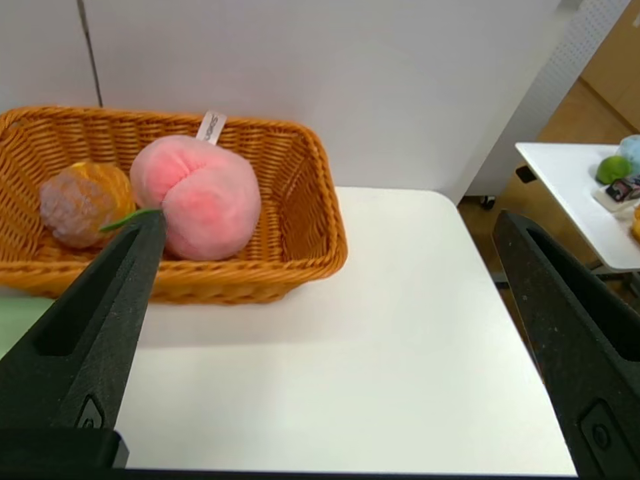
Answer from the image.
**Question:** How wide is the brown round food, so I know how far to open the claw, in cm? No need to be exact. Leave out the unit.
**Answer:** 8

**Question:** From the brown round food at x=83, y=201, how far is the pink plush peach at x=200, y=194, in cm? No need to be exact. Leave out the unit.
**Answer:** 9

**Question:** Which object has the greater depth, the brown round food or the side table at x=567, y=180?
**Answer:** side table

